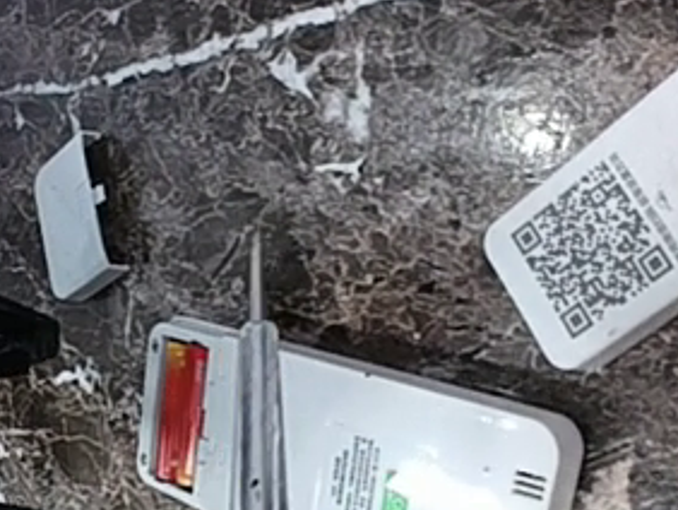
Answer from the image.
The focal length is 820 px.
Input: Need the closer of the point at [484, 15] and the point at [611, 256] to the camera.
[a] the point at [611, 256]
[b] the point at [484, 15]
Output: a
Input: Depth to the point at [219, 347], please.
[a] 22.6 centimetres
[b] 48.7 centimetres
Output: a
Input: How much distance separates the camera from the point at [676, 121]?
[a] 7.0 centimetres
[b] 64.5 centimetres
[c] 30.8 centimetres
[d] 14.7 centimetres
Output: d
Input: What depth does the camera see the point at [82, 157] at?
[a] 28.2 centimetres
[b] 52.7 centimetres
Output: a
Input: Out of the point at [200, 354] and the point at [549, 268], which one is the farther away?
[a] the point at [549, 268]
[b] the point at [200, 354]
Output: b
